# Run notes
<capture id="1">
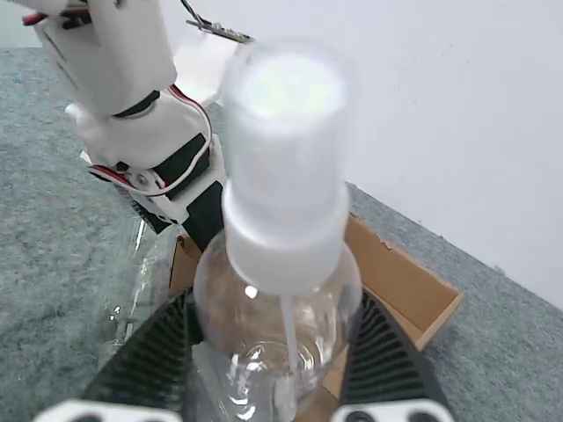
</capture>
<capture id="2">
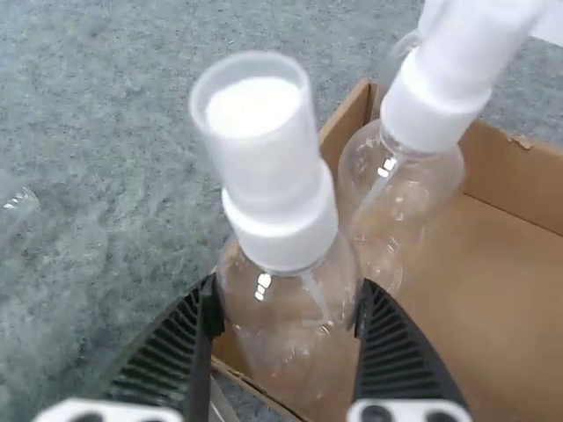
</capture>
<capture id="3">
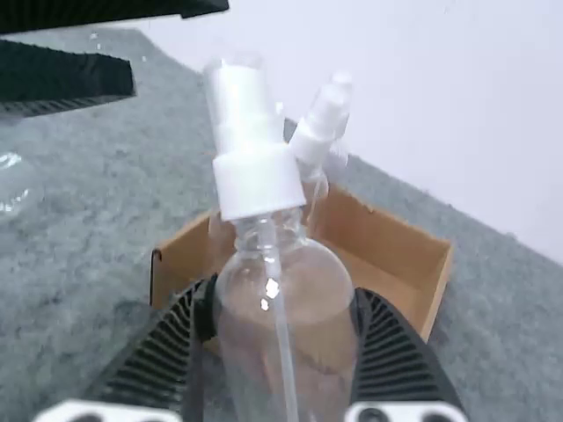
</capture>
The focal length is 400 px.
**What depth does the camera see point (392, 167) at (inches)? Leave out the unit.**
19.9

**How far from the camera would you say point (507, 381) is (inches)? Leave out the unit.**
11.0

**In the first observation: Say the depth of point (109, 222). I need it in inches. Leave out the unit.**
13.5

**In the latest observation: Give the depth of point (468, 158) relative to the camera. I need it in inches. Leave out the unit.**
17.8

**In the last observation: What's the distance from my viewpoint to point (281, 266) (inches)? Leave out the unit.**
4.4

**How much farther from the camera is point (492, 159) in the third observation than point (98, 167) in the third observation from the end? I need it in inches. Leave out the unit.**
9.4

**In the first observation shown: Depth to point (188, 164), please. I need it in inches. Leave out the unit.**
8.0

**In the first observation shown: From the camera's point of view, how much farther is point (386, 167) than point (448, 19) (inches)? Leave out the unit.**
4.0

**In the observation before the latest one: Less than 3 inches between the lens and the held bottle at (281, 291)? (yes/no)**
no

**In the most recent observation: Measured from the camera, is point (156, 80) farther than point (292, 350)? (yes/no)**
yes

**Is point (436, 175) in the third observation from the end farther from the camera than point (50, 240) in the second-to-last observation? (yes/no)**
yes

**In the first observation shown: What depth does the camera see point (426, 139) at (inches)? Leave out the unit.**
18.2

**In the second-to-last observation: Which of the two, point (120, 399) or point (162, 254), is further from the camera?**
point (162, 254)

